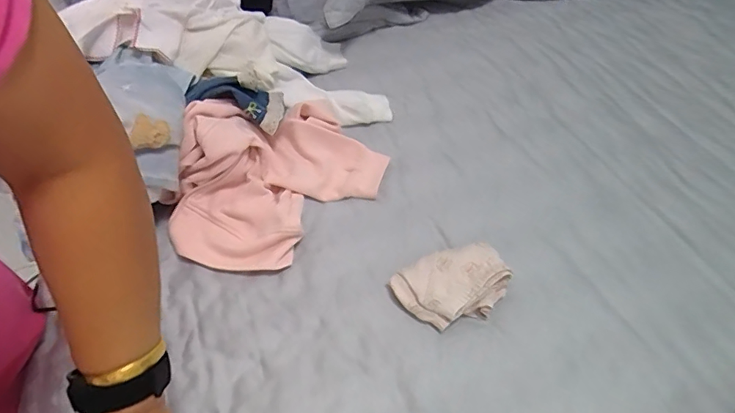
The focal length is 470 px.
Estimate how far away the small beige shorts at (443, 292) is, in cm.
58.4
